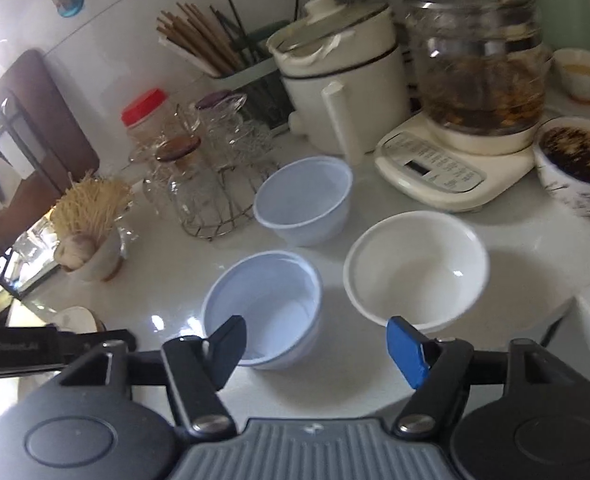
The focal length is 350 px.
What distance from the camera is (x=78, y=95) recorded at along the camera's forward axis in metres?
0.543

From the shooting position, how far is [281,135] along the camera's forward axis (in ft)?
1.942

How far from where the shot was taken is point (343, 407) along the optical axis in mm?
263

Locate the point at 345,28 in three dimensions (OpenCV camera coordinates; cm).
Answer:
(5.5, -24.1, 34.3)

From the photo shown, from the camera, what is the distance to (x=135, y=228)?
575 millimetres

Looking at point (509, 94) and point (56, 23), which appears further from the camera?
point (56, 23)

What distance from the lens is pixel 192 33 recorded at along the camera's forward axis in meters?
0.474

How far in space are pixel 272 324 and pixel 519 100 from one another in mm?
344

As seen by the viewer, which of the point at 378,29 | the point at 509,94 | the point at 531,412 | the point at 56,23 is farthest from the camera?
the point at 56,23

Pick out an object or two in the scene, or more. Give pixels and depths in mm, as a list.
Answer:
- white ceramic bowl [418,268]: 318 mm

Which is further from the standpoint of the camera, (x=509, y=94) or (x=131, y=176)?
(x=131, y=176)

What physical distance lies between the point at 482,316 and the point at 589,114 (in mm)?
398

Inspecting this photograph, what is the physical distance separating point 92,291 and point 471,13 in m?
0.633

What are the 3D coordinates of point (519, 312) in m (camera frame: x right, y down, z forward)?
(0.194, 0.064, 0.254)

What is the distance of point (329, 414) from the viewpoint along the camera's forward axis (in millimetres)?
263

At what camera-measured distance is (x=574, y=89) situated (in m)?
0.372

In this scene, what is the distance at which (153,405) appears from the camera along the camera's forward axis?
0.323m

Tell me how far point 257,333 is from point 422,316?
0.531 ft
